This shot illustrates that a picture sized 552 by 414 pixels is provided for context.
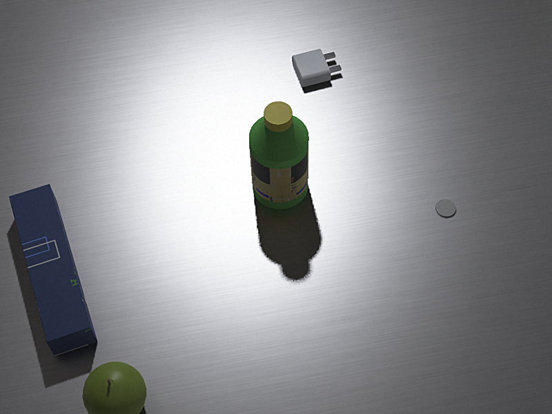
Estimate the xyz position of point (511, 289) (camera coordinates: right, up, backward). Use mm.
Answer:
(254, -89, -992)

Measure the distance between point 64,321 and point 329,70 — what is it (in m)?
0.443

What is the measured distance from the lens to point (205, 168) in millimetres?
1080

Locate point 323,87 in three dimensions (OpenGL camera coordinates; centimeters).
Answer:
(5.9, 14.8, -113.9)

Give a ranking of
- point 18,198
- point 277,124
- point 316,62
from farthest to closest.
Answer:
point 316,62, point 18,198, point 277,124

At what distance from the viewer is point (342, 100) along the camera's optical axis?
44.40 inches

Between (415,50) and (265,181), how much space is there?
300 mm

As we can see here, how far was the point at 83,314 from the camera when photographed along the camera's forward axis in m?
0.944

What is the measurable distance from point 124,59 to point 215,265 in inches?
12.66

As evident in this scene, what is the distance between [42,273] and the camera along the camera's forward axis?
0.969 m

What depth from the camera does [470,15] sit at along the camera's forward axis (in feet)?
3.921

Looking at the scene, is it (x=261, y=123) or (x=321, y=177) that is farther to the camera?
(x=321, y=177)

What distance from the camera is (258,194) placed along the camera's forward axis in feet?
3.426

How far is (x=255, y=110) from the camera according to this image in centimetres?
112.3

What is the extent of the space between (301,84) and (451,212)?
0.813 ft

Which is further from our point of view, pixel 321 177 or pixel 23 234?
pixel 321 177

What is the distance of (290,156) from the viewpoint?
966 millimetres
